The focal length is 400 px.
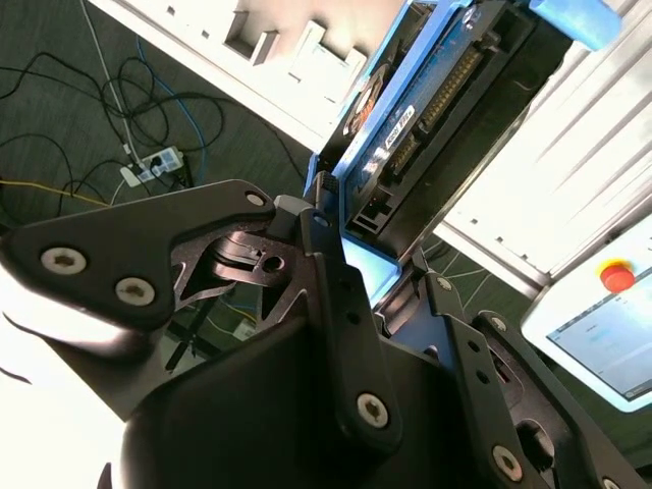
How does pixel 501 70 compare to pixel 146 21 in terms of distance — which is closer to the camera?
pixel 501 70

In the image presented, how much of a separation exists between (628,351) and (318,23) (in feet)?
1.703

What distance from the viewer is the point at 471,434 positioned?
7.3 centimetres

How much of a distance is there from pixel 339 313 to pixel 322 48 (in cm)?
36.0

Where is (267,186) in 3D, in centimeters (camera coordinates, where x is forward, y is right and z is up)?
(133.1, -18.8, 18.1)

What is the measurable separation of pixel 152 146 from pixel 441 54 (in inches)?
52.67

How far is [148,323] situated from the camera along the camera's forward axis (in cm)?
6.4

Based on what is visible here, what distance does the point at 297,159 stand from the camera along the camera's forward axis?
4.185 ft

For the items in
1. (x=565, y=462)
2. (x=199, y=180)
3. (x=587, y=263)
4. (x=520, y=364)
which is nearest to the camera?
(x=565, y=462)

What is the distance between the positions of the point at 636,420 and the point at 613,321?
151.1 centimetres

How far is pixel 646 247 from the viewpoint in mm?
419

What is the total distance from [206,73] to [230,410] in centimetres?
43.0

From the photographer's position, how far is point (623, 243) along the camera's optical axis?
0.424 m

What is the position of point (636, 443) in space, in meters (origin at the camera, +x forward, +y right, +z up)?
(1.608, 1.252, -0.810)

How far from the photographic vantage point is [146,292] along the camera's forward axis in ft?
0.223

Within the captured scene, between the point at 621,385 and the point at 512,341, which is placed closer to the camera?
the point at 512,341

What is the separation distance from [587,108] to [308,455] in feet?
1.494

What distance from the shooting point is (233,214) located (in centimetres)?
9.9

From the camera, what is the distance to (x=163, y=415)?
2.19 inches

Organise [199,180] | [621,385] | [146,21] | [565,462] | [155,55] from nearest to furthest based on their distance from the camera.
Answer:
[565,462], [146,21], [621,385], [155,55], [199,180]

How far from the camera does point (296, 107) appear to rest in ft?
1.408

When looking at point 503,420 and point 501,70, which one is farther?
point 501,70

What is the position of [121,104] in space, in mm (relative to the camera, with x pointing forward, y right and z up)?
(1244, -630, 427)
